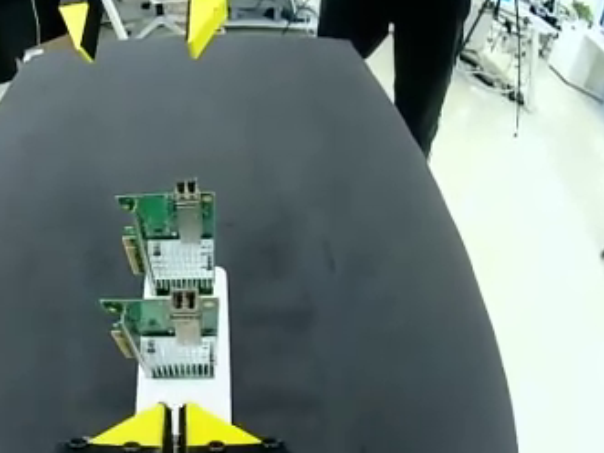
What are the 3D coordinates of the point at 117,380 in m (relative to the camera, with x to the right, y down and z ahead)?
(-0.153, 0.133, 0.284)

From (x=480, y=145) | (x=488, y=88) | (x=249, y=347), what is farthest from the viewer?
(x=488, y=88)

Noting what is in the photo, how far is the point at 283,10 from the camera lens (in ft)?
7.675

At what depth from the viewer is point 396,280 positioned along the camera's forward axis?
0.399m

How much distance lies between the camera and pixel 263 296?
1.188 feet

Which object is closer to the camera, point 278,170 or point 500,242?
point 278,170

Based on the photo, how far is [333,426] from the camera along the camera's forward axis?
0.976ft

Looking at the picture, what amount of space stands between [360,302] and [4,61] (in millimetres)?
2570

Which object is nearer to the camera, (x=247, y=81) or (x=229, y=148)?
(x=229, y=148)

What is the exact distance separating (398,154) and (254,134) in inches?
7.94

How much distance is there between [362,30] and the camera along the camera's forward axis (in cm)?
112.7

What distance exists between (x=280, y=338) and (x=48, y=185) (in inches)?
13.33

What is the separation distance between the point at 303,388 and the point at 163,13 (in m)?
2.548

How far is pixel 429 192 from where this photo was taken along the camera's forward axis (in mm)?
493

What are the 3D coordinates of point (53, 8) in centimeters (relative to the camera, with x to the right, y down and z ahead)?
(-139.2, -143.9, 176.0)

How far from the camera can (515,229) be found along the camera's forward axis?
1672mm

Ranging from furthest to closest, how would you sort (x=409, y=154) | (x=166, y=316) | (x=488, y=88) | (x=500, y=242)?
(x=488, y=88) → (x=500, y=242) → (x=409, y=154) → (x=166, y=316)

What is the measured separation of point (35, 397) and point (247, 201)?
0.301m

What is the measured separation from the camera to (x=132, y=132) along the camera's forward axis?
0.480 meters

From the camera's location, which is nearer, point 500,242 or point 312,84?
point 312,84

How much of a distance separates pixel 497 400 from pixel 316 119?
42.7 centimetres

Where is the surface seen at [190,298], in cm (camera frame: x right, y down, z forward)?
(-5.4, 3.5, 18.1)

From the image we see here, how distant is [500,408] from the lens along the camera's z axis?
0.330 metres
